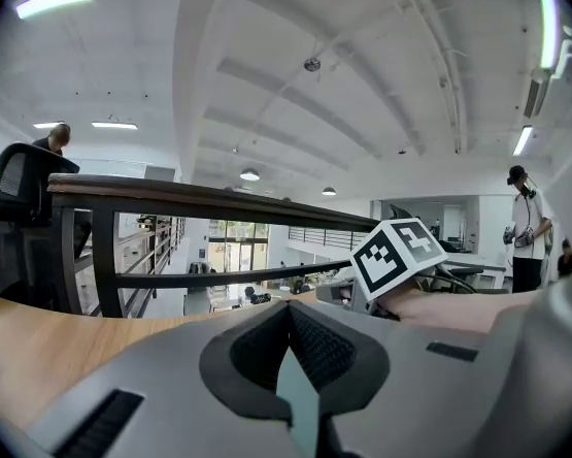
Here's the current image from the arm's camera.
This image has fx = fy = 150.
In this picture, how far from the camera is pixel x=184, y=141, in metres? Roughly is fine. Depth: 2.16 metres.
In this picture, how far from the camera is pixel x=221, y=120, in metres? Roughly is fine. Depth: 3.53 metres.
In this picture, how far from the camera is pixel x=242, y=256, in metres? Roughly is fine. Depth: 8.78 metres.
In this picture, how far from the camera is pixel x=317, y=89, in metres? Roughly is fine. Depth: 2.58 metres.
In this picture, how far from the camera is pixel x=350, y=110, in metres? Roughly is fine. Depth: 3.09 metres.
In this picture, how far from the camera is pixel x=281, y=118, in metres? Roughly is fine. Depth: 3.67 metres.
